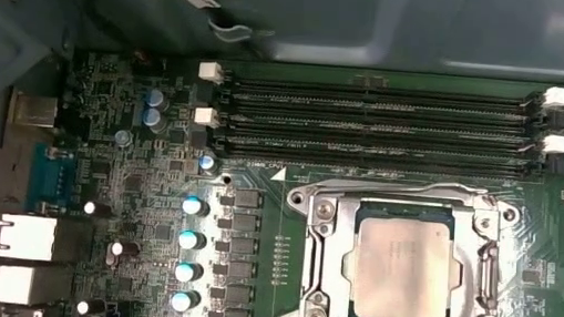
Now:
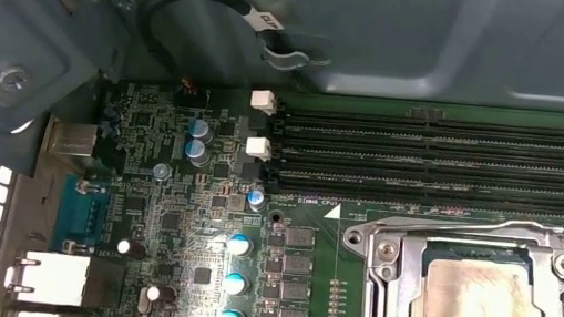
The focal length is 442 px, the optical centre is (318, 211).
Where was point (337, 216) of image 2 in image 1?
[282, 178]
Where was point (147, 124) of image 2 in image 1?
[109, 93]
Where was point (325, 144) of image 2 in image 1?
[271, 111]
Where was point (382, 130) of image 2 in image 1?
[325, 97]
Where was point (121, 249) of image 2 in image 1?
[87, 210]
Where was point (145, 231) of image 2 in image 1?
[111, 192]
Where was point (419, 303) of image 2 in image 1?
[351, 256]
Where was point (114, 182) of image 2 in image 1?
[81, 148]
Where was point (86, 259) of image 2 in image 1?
[54, 220]
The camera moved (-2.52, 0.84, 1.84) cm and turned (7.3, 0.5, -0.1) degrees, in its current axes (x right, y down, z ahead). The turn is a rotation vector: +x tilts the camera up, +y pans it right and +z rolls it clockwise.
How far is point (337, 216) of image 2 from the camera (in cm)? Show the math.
Match in image 1: (282, 178)
Lens distortion: small
Without the rotation = (282, 178) rotated by (-7.3, -0.5, 0.1) degrees = (278, 234)
Disparity in x = 278 - 337 = -59 px
Pixels from centre = 278 - 318 = -40 px
Depth = (focal length * move right - pixels from centre * move ahead) / disparity = (442 * (-2.52) - (-40) * 1.84) / (-59) = (-1113.84 - (-73.6)) / (-59) = -1040.24 / (-59) = 17.6 cm
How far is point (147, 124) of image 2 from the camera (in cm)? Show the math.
Match in image 1: (109, 93)
Lens distortion: small
Without the rotation = (109, 93) rotated by (-7.3, -0.5, 0.1) degrees = (110, 151)
Disparity in x = 110 - 147 = -37 px
Pixels from centre = 110 - 318 = -208 px
Depth = (focal length * move right - pixels from centre * move ahead) / disparity = (442 * (-2.52) - (-208) * 1.84) / (-37) = (-1113.84 - (-382.72)) / (-37) = -731.12 / (-37) = 19.8 cm
